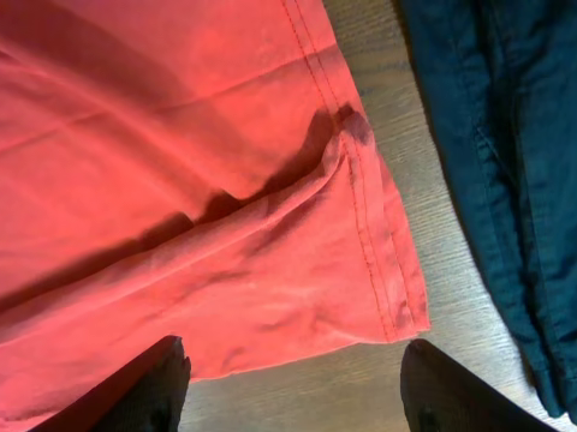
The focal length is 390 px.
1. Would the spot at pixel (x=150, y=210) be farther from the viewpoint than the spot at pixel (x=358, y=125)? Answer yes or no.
Yes.
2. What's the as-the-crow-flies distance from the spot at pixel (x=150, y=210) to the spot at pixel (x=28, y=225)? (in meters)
0.088 meters.
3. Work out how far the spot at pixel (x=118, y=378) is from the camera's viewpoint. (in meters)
0.070 meters.
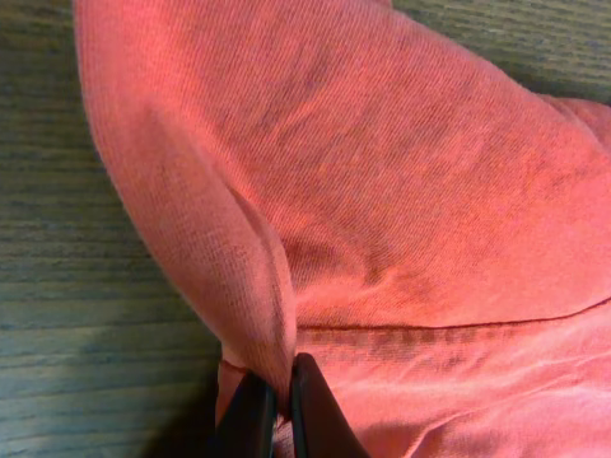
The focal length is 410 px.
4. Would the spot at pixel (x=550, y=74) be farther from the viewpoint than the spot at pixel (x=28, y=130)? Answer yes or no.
Yes.
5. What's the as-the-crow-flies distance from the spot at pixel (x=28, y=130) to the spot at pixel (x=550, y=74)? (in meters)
0.143 meters.
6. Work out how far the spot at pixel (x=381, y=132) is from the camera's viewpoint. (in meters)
0.108 meters.
